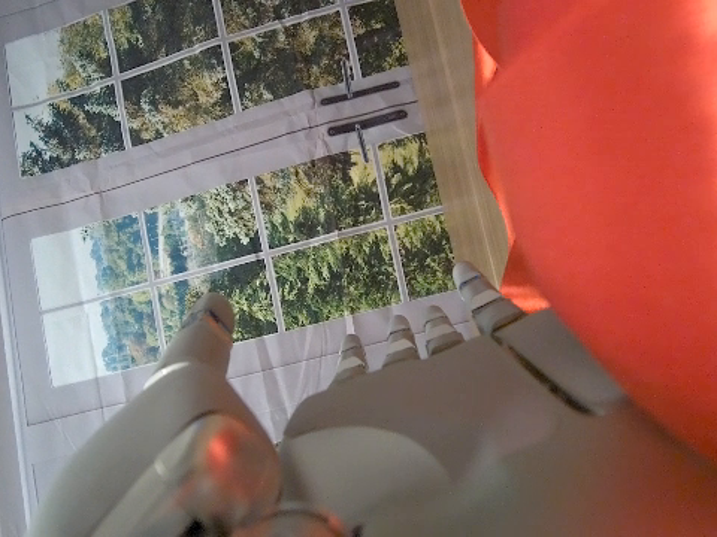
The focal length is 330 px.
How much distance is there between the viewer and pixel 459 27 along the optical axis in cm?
29.4

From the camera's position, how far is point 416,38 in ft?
1.480

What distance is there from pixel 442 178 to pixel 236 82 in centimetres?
36.0

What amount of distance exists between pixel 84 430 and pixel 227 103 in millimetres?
542

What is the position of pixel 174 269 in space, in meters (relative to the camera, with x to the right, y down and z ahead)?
(-0.302, 0.001, 0.530)

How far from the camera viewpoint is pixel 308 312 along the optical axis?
0.517 m

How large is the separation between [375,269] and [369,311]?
6.0 cm

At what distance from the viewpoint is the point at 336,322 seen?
20.30 inches

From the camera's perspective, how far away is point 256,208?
0.526 meters

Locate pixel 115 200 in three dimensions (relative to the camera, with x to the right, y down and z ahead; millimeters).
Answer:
(-408, -105, 544)

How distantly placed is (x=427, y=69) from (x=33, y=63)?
683 millimetres

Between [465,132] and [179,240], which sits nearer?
[465,132]

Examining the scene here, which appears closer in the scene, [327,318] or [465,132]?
[465,132]

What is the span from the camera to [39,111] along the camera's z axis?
1.845ft

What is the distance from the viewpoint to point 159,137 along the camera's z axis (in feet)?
1.788

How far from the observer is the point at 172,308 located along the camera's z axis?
0.526 m

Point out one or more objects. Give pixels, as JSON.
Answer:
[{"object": "ribbon", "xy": [652, 224]}]
